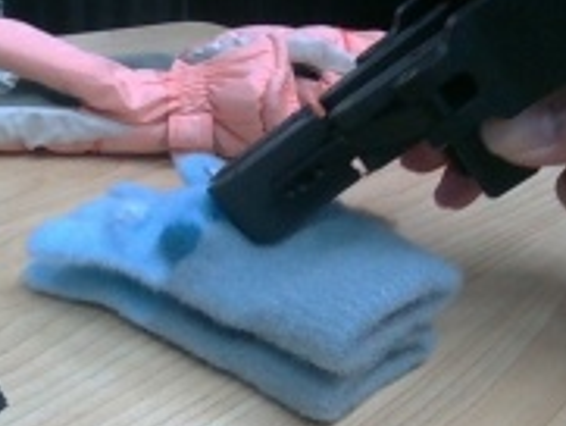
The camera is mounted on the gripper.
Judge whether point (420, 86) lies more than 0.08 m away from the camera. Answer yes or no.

yes

